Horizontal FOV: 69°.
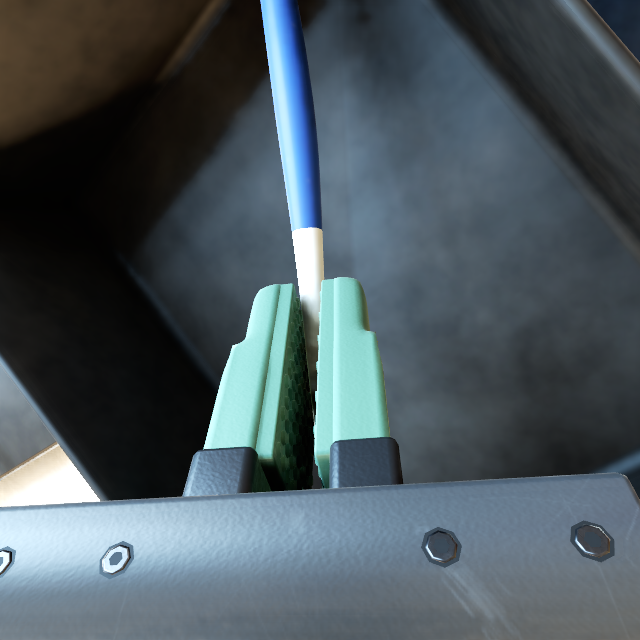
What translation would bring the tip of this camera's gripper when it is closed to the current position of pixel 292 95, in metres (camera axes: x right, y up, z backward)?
(-0.007, 0.063, 0.010)

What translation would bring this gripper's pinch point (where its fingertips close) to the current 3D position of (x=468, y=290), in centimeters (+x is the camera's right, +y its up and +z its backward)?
(5.5, 1.5, -3.9)

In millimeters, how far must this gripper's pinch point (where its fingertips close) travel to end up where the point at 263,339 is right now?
31

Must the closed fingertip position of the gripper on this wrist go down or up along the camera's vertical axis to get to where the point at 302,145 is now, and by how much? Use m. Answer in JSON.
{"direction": "up", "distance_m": 0.050}

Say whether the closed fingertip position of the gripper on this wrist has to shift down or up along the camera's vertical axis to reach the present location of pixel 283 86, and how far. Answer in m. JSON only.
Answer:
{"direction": "up", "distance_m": 0.065}

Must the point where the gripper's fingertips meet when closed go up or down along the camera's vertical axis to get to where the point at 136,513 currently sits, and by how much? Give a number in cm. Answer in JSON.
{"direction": "down", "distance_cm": 2.4}

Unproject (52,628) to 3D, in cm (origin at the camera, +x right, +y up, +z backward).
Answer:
(-3.3, -3.8, -5.7)

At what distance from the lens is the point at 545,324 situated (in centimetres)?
16.4

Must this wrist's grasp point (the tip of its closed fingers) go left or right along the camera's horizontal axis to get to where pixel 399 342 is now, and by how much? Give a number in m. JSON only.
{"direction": "right", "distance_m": 0.032}

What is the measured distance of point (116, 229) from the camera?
0.719 feet

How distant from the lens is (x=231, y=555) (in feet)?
0.20

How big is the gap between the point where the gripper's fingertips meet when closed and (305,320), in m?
0.01

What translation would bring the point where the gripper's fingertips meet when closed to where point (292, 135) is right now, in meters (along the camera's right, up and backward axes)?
(-0.007, 0.052, 0.011)

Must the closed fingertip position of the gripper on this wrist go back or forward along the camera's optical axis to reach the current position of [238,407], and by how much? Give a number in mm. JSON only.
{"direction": "back", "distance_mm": 43}

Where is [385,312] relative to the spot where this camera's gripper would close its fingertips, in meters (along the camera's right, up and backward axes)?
(0.026, 0.007, -0.052)

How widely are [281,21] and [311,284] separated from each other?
0.230 ft

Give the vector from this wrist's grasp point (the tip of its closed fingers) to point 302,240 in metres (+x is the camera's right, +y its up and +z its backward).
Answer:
(-0.004, 0.025, 0.010)

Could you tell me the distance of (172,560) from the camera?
6.1cm
